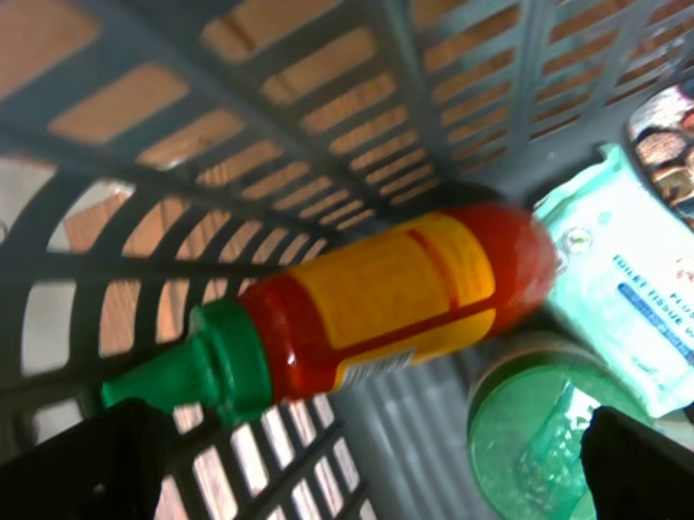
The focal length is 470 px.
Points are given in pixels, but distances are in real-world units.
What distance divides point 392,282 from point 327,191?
1.96 inches

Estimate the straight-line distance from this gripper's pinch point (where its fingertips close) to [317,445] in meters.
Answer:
0.151

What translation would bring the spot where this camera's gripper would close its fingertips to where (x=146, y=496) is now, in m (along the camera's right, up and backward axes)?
(-0.044, -0.013, 0.000)

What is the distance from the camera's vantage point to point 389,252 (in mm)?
169

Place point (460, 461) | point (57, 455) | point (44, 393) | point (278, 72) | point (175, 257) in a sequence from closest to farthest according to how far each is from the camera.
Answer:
1. point (57, 455)
2. point (278, 72)
3. point (44, 393)
4. point (175, 257)
5. point (460, 461)

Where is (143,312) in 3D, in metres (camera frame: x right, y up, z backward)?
(-0.067, -0.017, -0.157)

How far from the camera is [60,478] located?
7.0 centimetres

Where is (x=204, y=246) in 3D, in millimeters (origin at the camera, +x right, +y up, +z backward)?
(-51, 5, -171)

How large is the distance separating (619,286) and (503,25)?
0.146 meters

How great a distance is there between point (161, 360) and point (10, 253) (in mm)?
54

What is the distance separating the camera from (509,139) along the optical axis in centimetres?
20.8

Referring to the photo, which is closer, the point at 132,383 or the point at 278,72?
the point at 278,72

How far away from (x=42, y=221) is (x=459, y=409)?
0.215 meters

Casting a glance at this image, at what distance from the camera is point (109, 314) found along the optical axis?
0.145 metres

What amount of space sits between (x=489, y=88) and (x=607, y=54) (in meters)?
0.047

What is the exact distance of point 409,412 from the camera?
26.3 centimetres

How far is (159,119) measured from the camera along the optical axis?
0.104 meters

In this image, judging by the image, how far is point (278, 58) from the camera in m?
0.099

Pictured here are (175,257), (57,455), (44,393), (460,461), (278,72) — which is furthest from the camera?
(460,461)

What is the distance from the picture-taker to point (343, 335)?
0.497 feet

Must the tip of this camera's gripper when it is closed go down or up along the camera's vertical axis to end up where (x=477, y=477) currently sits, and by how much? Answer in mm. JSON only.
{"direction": "down", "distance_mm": 47}

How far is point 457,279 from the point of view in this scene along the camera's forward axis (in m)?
0.171

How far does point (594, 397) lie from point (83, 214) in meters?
0.170

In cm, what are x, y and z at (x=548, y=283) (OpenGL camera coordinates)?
(8.9, -1.1, -20.3)

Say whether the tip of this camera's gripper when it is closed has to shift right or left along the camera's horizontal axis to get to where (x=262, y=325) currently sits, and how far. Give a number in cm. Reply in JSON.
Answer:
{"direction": "left", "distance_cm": 3.0}

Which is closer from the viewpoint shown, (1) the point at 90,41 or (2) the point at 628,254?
(1) the point at 90,41
